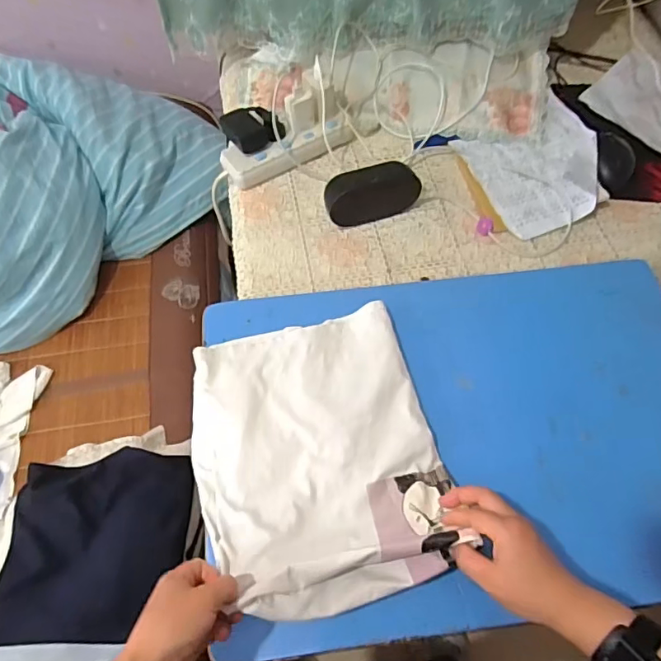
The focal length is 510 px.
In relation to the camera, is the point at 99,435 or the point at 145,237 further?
the point at 145,237

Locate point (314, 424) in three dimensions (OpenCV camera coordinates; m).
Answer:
(-0.018, 0.104, 0.567)

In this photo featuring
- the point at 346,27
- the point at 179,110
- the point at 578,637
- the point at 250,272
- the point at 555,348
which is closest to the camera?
the point at 578,637

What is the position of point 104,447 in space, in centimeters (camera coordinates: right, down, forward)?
(-34.3, 17.7, 77.0)

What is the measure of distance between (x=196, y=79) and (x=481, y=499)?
1.229m

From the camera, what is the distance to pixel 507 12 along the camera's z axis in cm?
78.0

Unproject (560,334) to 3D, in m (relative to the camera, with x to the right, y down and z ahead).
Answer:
(0.288, 0.005, 0.647)

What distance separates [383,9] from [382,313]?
20.85 inches

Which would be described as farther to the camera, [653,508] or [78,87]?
[78,87]

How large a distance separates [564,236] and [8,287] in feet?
3.098

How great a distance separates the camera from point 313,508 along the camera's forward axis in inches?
20.70

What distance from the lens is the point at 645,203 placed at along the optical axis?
795 millimetres

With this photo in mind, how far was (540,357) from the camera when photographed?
0.633 m

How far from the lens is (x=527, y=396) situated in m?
0.612

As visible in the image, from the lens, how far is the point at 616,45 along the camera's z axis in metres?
0.935

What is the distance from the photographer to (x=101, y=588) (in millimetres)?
639

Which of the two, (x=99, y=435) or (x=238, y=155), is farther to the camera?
(x=99, y=435)

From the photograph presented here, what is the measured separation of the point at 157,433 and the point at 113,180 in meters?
0.547

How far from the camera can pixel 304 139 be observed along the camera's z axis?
78.3cm

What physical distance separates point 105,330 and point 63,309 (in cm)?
8.7

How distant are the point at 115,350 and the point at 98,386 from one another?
3.04 inches

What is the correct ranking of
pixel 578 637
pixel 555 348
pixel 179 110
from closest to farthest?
pixel 578 637 < pixel 555 348 < pixel 179 110

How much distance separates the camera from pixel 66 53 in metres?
1.158
